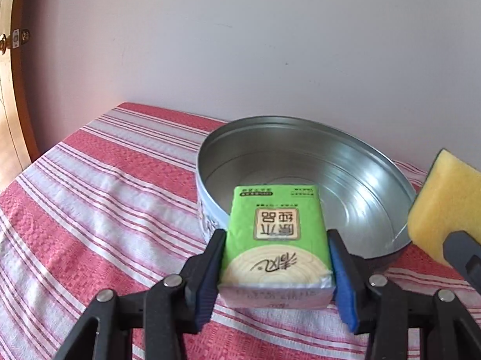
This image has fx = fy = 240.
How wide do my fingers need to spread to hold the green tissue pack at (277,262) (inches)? Approx. 1.8 in.
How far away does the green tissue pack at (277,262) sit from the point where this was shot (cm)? Approx. 9.5 cm.
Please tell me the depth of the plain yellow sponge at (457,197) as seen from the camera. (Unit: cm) Approx. 9.4 cm.
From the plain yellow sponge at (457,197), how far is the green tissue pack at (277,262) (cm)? Approx. 9.3 cm.
